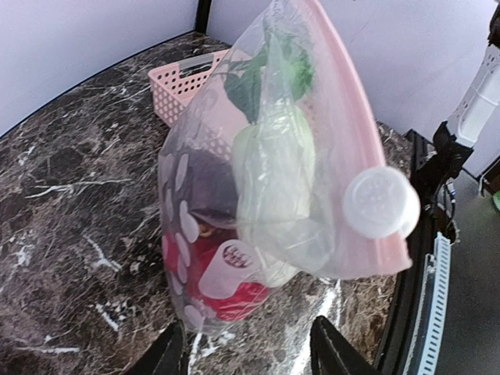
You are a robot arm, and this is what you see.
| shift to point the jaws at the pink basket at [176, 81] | 0.125 meters left, 0.082 meters up |
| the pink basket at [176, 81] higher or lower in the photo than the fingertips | higher |
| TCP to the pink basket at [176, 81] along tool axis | 0.421 meters |
